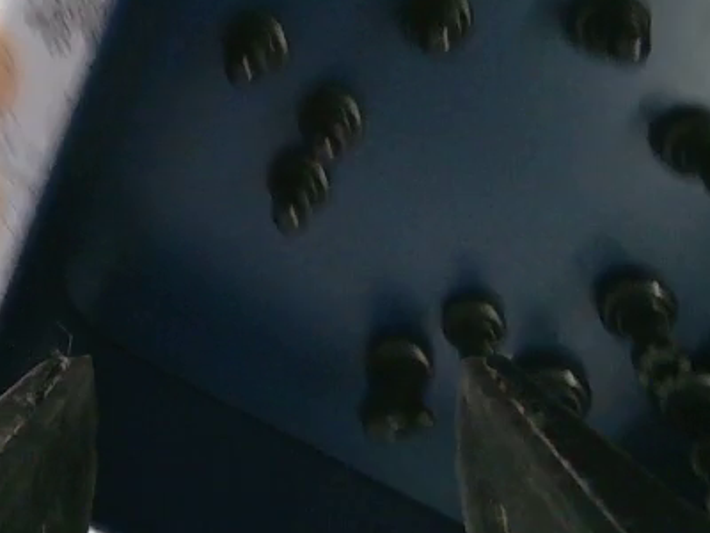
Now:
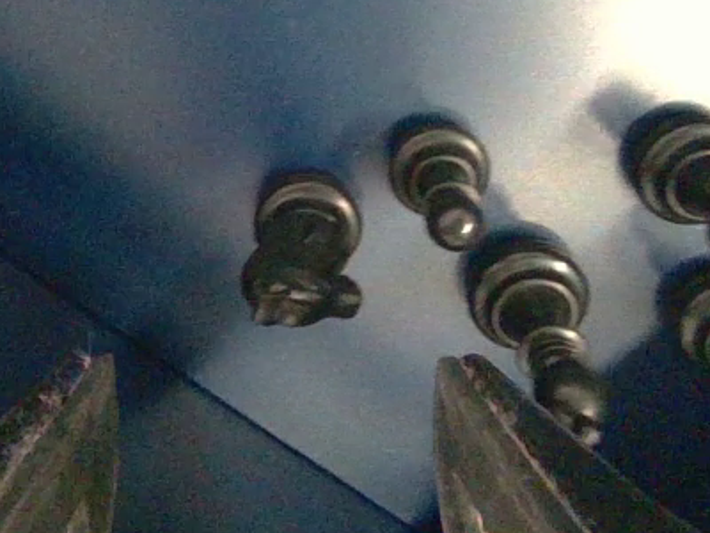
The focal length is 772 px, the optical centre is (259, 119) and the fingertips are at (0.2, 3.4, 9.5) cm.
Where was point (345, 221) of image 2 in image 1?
[424, 367]
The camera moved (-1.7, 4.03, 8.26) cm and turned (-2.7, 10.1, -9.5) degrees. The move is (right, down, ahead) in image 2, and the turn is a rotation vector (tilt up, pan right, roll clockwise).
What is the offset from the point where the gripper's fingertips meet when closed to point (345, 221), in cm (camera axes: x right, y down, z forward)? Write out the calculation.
Match in image 1: (424, 367)
Lens distortion: small
Corrected for the turn = (424, 367) rotated by (2.7, -10.1, 9.5) degrees = (246, 336)
Parallax in y = 336 - 221 = 115 px
Pixels from centre = 336 - 119 = 217 px
Depth = (focal length * move down - pixels from centre * move ahead) / parallax = (772 * 4.03 - 217 * 8.26) / 115 = (3111.16 - 1792.42) / 115 = 1318.74 / 115 = 11.5 cm
Right of the camera = (x - centre x) * depth / focal length = (345 - 259) * 11.5 / 772 = 1.3 cm
Down from the camera = (y - centre y) * depth / focal length = (221 - 119) * 11.5 / 772 = 1.5 cm
From the fingertips = (right, down, depth) - fingertips = (1.3, 1.5, 11.5) - (0.2, 3.4, 9.5) = (1.1, -1.9, 2.0) cm
Between the fingers? no
